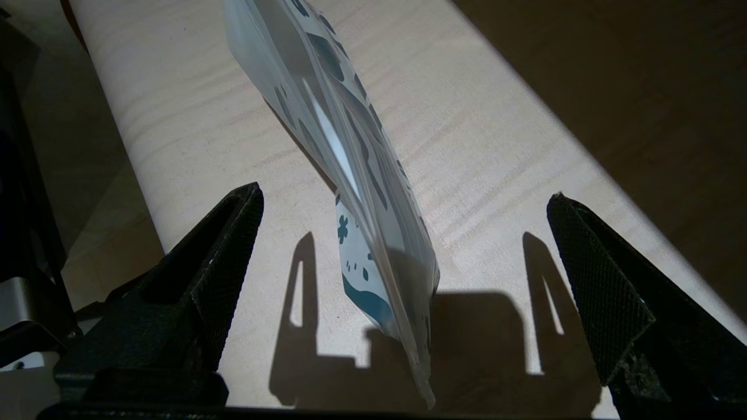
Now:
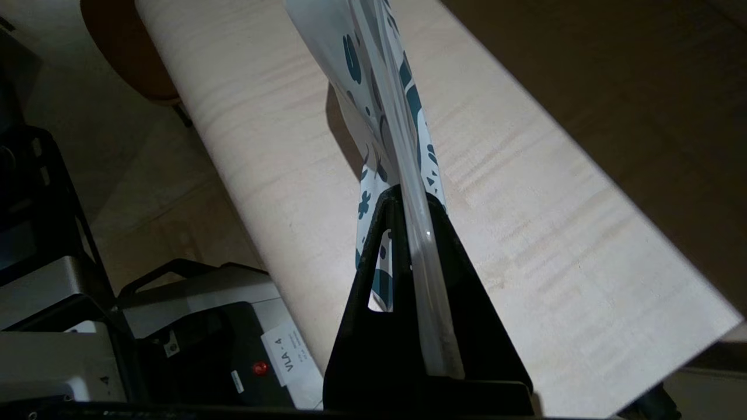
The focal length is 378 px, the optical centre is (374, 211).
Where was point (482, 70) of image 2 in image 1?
[483, 73]
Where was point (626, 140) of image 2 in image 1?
[685, 177]
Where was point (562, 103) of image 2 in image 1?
[593, 121]
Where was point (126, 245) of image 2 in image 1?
[122, 242]
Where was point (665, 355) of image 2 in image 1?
out of view
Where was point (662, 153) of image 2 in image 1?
[740, 197]
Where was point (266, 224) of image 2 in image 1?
hidden
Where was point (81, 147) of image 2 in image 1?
[79, 139]
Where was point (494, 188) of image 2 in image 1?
[493, 244]
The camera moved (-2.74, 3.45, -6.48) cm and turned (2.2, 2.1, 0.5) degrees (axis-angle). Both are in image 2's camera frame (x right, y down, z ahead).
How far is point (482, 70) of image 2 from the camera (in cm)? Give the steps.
Match in image 1: (483, 73)
Lens distortion: small
With the camera's turn undone = (483, 73) rotated by (-2.2, -2.1, -0.5) degrees = (466, 90)
Parallax in y = 90 - 70 = 20 px
Pixels from centre = 90 - 211 = -121 px
Depth = (focal length * move down - pixels from centre * move ahead) / parallax = (378 * 3.45 - (-121) * (-6.48)) / 20 = (1304.1 - 784.08) / 20 = 520.02 / 20 = 26.0 cm
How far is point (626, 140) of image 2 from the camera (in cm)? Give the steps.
Match in image 1: (685, 177)
Lens distortion: small
With the camera's turn undone = (685, 177) rotated by (-2.2, -2.1, -0.5) degrees = (661, 190)
Parallax in y = 190 - 140 = 50 px
Pixels from centre = 190 - 211 = -21 px
Depth = (focal length * move down - pixels from centre * move ahead) / parallax = (378 * 3.45 - (-21) * (-6.48)) / 50 = (1304.1 - 136.08) / 50 = 1168.02 / 50 = 23.4 cm
